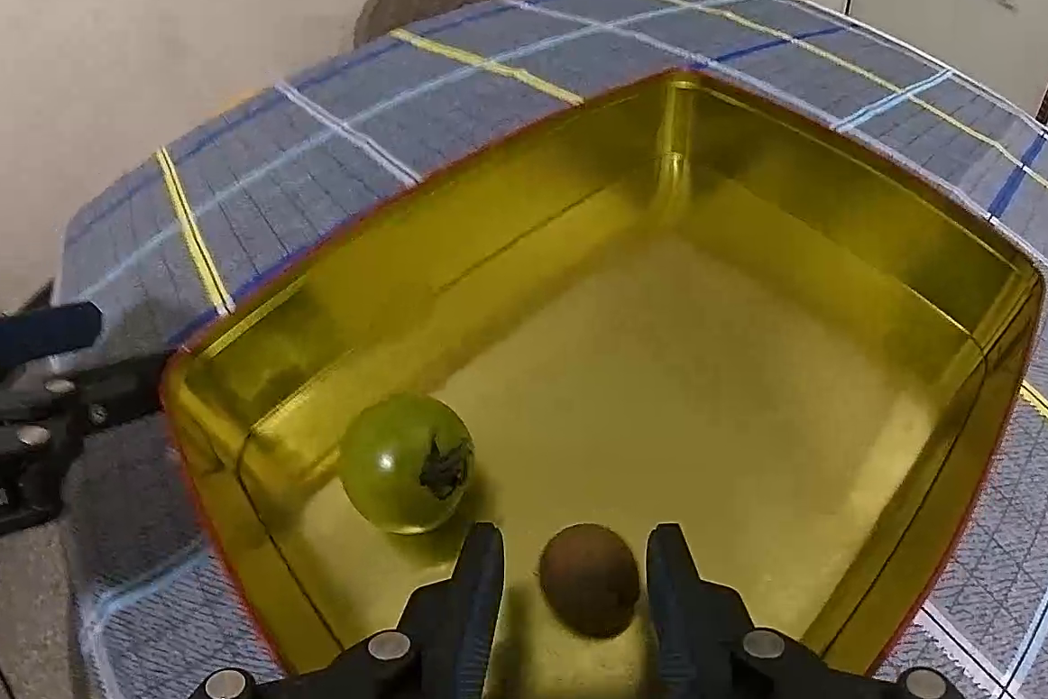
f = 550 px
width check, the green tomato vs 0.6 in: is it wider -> yep
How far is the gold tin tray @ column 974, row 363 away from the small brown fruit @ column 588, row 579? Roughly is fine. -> 7 in
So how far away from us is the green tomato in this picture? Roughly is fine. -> 5 in
